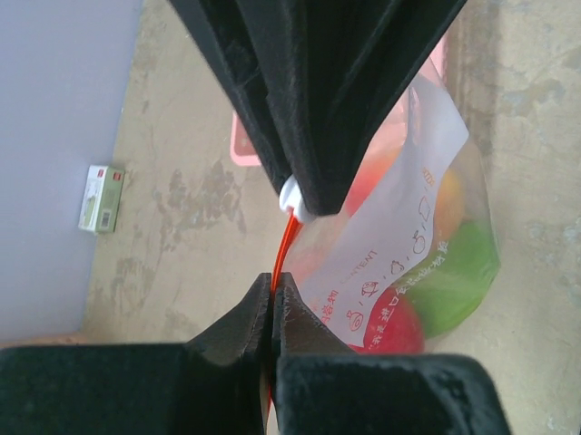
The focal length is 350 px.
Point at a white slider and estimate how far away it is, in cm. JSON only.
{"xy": [291, 192], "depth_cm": 11.1}
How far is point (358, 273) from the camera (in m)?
0.17
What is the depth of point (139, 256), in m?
0.57
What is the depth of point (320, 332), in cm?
8.5
